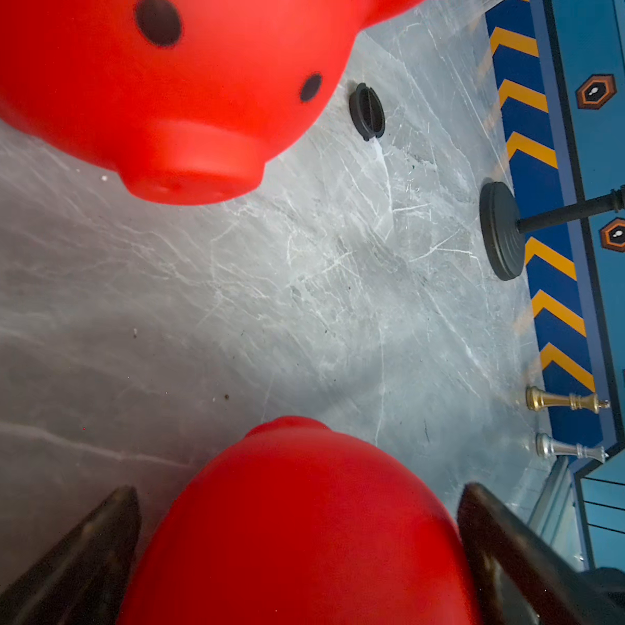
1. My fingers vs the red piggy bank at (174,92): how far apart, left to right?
Close to 24 mm left.
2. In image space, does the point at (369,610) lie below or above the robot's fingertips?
The point at (369,610) appears below the robot's fingertips in the image.
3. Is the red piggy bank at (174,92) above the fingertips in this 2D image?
Yes.
